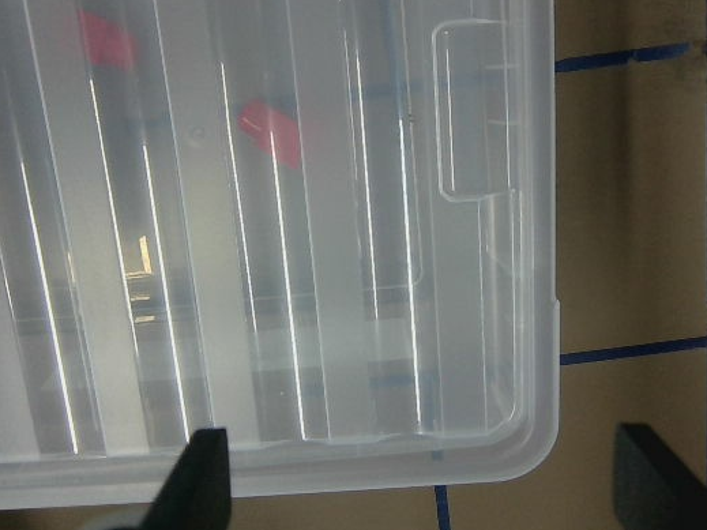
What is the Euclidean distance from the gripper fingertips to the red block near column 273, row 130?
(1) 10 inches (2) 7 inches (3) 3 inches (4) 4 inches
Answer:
(1)
